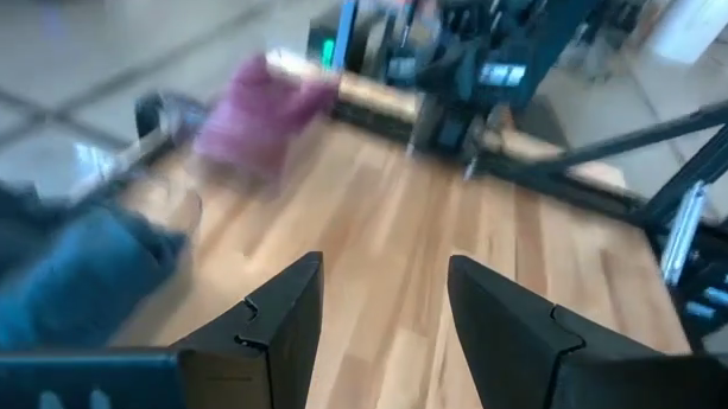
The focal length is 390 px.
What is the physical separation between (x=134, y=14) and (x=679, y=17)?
5.867m

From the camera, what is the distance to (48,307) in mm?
235

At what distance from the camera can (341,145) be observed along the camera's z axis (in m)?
0.657

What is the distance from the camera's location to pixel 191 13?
9.947 feet

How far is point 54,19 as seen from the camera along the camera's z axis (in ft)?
8.068

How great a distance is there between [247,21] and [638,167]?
324.0 centimetres

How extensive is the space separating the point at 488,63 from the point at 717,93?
20.041 ft

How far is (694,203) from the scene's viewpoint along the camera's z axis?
0.588m

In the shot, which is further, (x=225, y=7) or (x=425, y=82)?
(x=225, y=7)

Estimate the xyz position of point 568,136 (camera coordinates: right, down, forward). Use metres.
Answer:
(1.576, -0.523, 2.970)

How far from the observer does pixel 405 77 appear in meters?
0.494

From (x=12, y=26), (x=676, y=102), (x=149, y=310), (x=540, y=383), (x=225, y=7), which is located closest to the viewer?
(x=540, y=383)

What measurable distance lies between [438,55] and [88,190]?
0.432 m

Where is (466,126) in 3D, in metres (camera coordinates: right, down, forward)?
(0.170, -0.131, 0.644)

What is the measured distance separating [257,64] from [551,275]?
1.737 feet

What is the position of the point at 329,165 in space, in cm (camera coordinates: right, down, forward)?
(-5.4, -6.2, 60.8)

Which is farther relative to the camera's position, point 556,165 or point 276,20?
point 276,20

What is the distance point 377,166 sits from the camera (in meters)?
0.634

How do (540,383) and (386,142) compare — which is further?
(386,142)

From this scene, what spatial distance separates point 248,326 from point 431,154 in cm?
64.3

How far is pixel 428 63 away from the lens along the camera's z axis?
44.3cm

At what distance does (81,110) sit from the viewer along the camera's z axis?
186.5cm

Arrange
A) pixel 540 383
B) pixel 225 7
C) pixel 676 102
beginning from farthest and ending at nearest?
pixel 676 102 > pixel 225 7 > pixel 540 383
